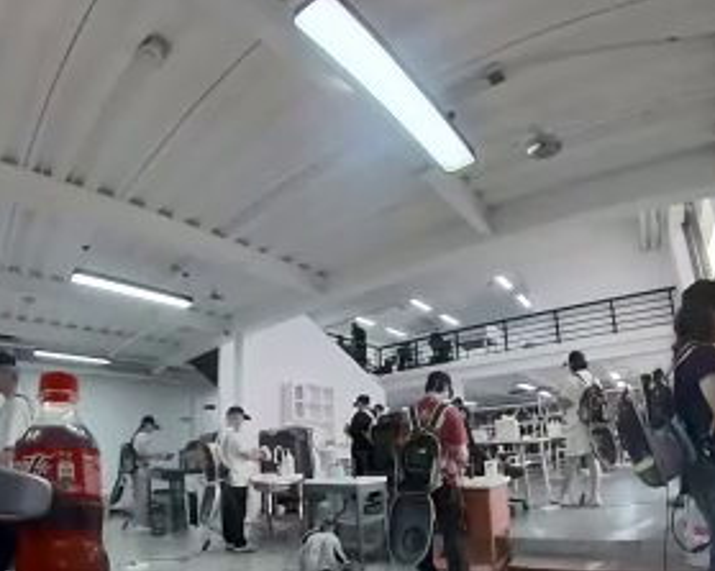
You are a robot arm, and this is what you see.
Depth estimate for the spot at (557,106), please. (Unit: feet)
6.8 feet
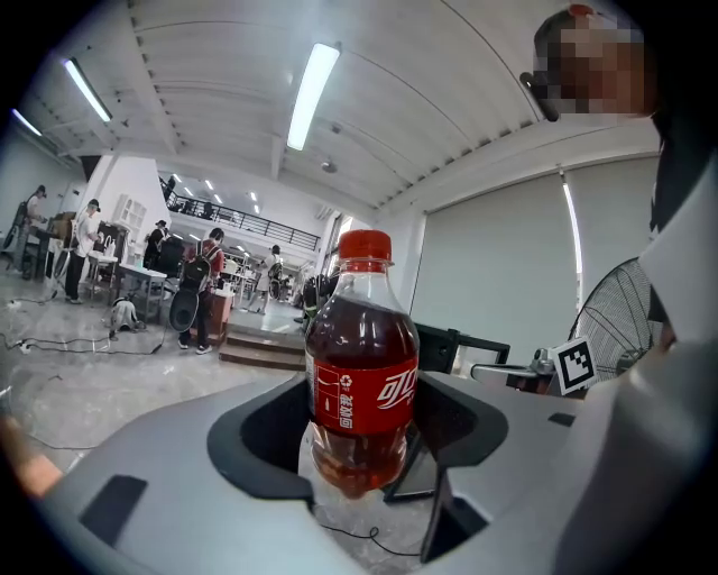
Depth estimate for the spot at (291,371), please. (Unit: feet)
6.6 feet
